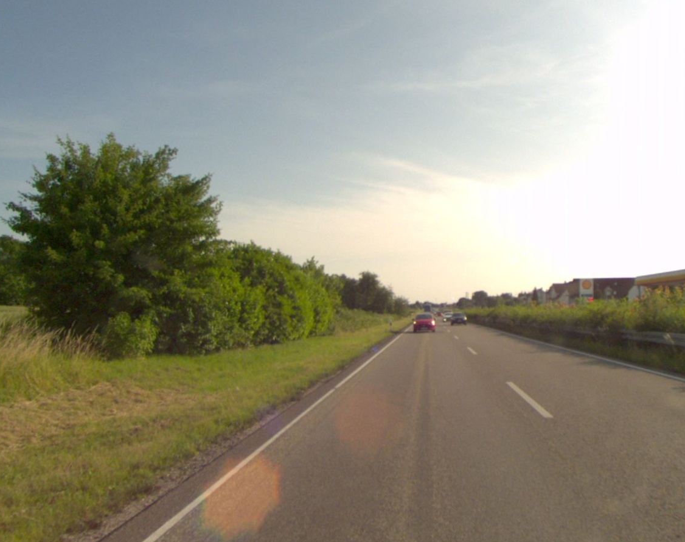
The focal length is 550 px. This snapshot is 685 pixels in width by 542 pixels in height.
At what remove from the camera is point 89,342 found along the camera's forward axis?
18168 millimetres

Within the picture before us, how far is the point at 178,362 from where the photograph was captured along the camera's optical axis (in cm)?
1743

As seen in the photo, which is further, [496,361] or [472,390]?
[496,361]

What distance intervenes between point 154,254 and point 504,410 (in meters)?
14.3

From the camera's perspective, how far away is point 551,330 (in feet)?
86.1

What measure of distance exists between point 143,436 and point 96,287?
1103 centimetres

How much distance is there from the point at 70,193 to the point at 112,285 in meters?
3.79

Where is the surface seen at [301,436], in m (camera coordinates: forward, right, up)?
(7.71, -0.53, -2.31)

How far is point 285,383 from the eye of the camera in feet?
45.3

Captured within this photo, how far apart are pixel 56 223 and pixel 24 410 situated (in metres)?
9.27

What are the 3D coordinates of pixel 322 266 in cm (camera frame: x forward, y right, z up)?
(5216, -148, 26)

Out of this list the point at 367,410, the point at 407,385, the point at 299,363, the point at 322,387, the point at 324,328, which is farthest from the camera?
the point at 324,328

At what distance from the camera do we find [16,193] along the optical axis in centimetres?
1911

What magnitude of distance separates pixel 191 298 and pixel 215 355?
2.98m

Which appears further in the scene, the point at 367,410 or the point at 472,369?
the point at 472,369

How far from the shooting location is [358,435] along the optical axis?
7.54 metres

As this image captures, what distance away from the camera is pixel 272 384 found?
13434 mm

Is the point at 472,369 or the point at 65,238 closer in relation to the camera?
the point at 472,369

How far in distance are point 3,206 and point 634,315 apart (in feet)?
69.1

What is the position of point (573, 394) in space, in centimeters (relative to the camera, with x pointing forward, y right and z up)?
(993, 444, -236)

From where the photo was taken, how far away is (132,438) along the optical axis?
328 inches

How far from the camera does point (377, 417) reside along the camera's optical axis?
345 inches

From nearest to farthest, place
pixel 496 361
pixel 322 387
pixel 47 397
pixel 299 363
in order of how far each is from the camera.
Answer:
1. pixel 47 397
2. pixel 322 387
3. pixel 496 361
4. pixel 299 363
